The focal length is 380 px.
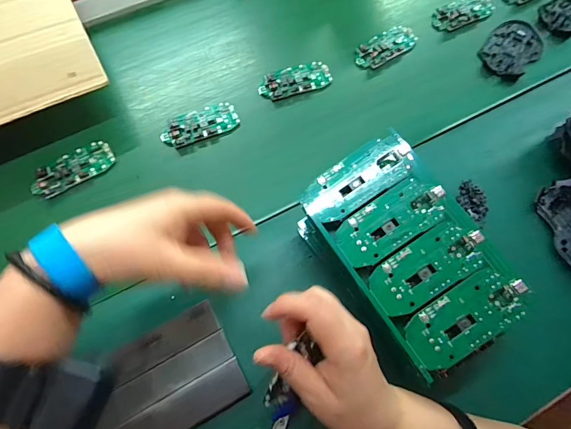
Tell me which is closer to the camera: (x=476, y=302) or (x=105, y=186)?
(x=476, y=302)

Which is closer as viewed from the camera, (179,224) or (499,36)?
(179,224)

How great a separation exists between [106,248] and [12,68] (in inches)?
13.51

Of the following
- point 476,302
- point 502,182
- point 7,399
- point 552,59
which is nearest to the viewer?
point 7,399

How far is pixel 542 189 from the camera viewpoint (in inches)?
17.54

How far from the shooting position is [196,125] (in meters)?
0.491

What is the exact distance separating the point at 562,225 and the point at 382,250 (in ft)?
0.837

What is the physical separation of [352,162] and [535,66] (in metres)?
0.384

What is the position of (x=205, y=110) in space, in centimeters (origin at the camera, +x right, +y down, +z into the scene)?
(-10.6, -13.8, 50.3)

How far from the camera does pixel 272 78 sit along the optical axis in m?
0.516

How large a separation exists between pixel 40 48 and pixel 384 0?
491 millimetres

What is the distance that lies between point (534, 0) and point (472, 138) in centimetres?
28.0

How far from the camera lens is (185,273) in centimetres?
25.5

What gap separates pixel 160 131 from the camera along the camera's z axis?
1.602ft

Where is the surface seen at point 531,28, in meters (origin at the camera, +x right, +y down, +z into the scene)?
(0.363, -0.273, 0.559)

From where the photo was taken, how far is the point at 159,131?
48.9 centimetres

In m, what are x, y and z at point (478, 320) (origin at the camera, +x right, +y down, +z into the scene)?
(0.153, 0.084, 0.300)

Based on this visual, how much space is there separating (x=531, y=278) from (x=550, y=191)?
0.337 feet

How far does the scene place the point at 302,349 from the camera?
28.2cm

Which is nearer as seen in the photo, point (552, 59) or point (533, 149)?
point (533, 149)

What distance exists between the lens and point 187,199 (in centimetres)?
28.2

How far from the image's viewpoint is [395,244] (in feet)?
1.067

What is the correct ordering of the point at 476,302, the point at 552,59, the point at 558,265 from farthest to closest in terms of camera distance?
the point at 552,59, the point at 558,265, the point at 476,302
